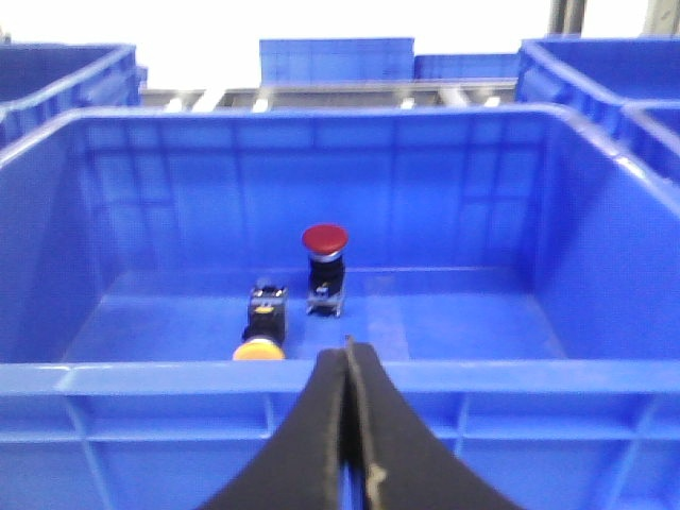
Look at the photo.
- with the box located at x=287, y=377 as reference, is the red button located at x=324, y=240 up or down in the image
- Up.
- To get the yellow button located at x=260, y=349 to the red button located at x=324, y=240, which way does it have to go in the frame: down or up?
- Up.
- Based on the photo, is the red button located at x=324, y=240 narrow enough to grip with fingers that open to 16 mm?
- No.
